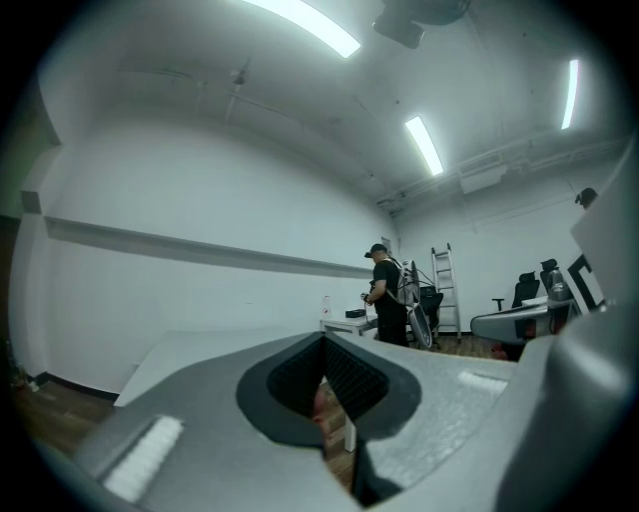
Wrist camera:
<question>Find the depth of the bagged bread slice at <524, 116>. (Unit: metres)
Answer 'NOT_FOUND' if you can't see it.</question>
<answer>NOT_FOUND</answer>
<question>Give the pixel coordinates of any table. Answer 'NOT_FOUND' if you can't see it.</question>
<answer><199, 350></answer>
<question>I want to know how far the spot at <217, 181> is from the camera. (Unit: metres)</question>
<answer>1.21</answer>
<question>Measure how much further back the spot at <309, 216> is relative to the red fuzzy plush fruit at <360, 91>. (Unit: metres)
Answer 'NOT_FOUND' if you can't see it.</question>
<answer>NOT_FOUND</answer>
